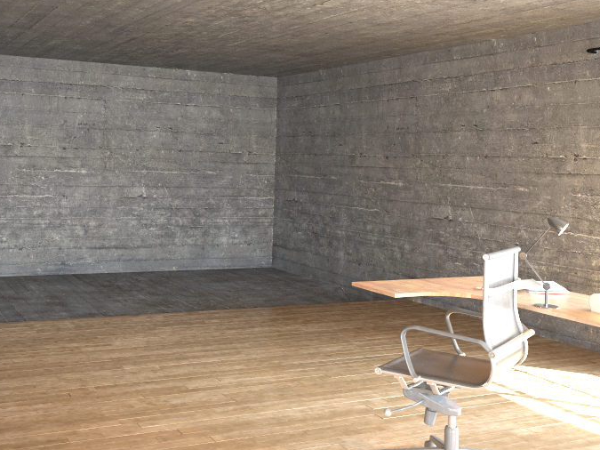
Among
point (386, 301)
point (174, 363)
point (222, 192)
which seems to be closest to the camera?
point (174, 363)

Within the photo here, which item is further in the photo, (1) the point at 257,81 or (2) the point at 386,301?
(1) the point at 257,81

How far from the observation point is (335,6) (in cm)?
568

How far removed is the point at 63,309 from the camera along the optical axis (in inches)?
289

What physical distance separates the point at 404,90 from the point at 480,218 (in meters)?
1.70

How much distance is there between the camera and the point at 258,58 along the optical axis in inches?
341

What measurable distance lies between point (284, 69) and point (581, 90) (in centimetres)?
430

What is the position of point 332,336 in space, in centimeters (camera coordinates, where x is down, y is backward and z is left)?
(87, -634, -25)

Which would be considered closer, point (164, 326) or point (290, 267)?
point (164, 326)

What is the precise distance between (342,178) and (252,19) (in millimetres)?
3328

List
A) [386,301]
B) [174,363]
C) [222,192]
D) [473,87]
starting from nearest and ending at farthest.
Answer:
1. [174,363]
2. [473,87]
3. [386,301]
4. [222,192]

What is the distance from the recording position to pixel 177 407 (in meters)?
4.39

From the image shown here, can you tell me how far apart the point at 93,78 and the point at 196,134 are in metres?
1.52

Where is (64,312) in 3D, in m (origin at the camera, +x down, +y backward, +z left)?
(0.80, -7.18, 2.16)

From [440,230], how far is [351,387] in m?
3.13

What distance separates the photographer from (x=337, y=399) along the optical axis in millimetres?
4692

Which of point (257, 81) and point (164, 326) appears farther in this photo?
point (257, 81)

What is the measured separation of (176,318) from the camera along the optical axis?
6.74m

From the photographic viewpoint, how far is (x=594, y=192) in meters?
6.19

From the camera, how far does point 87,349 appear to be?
557cm

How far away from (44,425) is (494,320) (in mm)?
2256

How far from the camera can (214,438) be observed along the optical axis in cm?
395

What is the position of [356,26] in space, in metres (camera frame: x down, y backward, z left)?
(-1.66, -6.49, -0.47)
